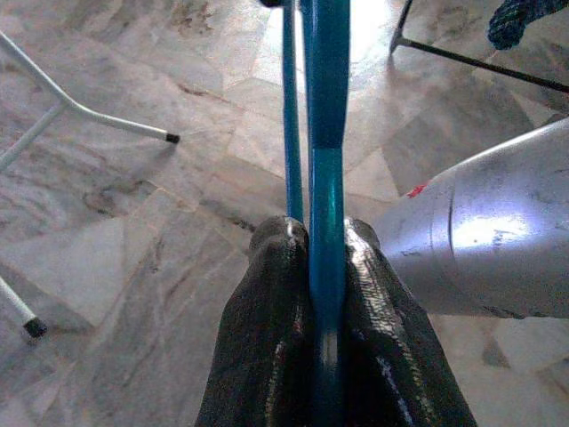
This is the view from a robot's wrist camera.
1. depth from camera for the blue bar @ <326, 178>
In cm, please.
6.7 cm
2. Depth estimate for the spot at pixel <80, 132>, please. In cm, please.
88.5 cm
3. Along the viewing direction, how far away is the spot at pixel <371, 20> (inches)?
45.0 in
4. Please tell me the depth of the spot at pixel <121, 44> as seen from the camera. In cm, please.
103.6 cm
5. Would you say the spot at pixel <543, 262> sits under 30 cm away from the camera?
yes
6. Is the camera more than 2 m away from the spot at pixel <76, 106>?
no
